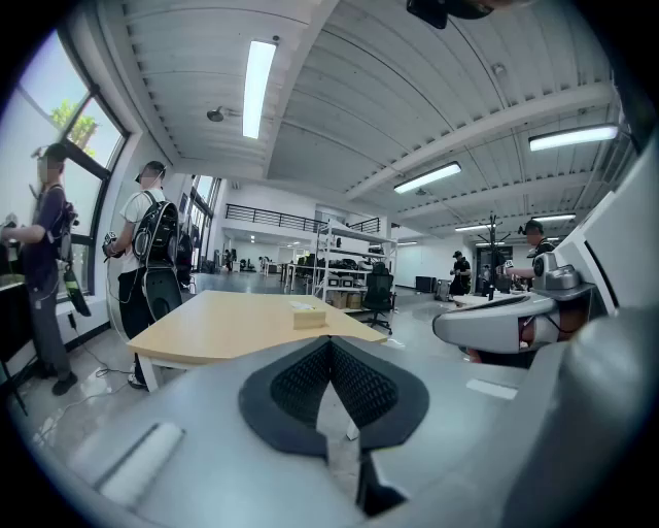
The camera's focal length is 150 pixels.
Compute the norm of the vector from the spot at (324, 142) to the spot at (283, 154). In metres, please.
Roughly 0.73 metres
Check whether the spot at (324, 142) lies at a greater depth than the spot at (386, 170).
No
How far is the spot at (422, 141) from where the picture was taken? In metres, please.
Roughly 1.60 metres
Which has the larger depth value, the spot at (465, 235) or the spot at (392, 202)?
The spot at (465, 235)
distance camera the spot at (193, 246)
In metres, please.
Roughly 2.48 metres
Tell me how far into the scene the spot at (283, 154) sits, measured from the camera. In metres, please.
Roughly 2.17 metres
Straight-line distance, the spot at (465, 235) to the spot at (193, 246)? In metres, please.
Roughly 7.97 metres
